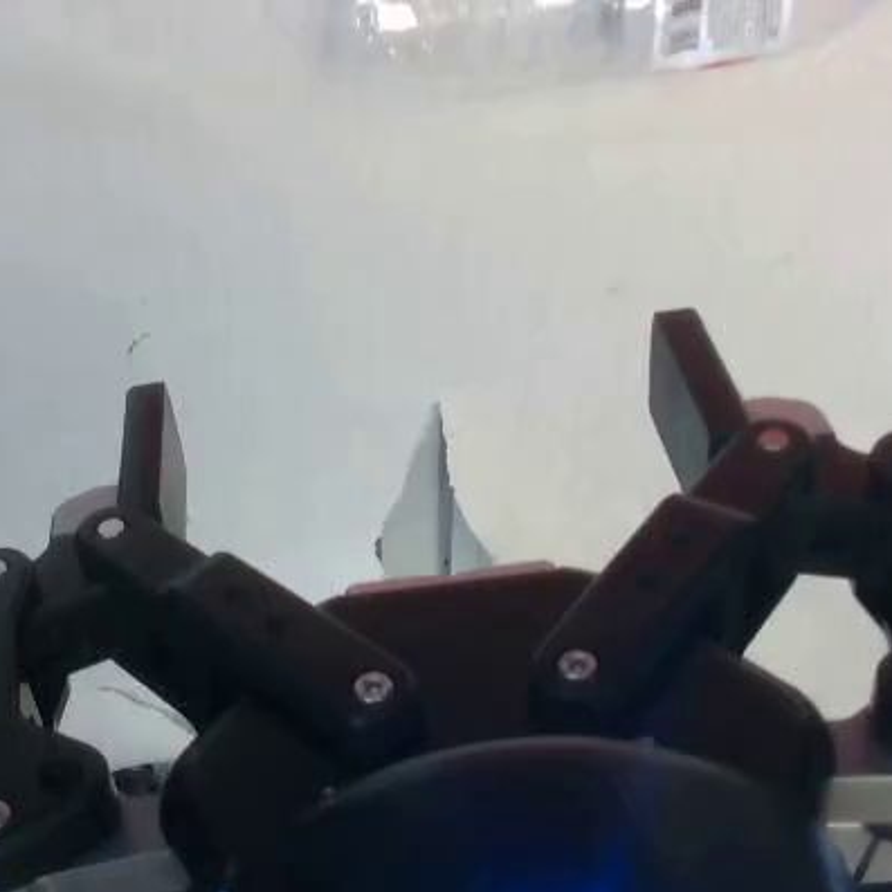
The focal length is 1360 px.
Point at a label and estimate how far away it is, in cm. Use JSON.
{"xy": [697, 32], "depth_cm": 48.9}
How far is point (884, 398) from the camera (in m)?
0.690
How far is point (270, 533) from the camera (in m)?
0.768
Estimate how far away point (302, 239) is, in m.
0.626
